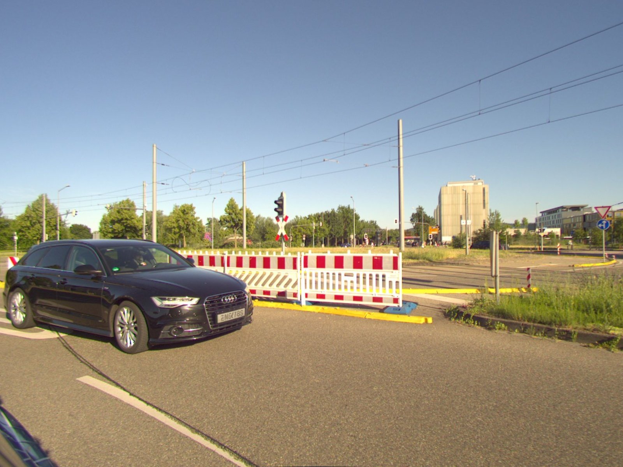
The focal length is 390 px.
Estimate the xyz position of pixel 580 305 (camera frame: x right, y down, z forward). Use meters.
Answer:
(3.95, 1.03, 5.64)

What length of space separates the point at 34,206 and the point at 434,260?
229 ft

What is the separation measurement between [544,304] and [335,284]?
5.67m

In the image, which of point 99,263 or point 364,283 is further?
point 364,283

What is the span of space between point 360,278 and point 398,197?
1345cm

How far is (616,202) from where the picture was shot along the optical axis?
21989 mm

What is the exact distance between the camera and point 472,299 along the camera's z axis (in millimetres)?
8076

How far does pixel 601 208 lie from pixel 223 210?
65.6 meters

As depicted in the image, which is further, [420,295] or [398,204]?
[398,204]

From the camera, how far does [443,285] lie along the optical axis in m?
10.3

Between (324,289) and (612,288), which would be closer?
(612,288)

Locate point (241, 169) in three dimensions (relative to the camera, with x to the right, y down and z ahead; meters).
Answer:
(-6.70, -6.01, 37.53)

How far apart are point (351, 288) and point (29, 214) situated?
240 feet

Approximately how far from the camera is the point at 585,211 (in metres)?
22.9

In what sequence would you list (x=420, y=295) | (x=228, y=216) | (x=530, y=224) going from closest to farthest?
1. (x=420, y=295)
2. (x=530, y=224)
3. (x=228, y=216)

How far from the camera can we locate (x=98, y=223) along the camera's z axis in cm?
7390

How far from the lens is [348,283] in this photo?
1103 cm

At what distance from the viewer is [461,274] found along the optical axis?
13.0 metres

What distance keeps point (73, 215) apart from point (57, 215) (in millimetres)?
16452

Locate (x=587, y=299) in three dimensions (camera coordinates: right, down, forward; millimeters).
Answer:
(4422, 1018, 6143)

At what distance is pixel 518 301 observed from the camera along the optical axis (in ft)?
19.8

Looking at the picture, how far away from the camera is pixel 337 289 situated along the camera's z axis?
9669 millimetres

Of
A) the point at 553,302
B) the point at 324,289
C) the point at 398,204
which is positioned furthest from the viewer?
the point at 398,204
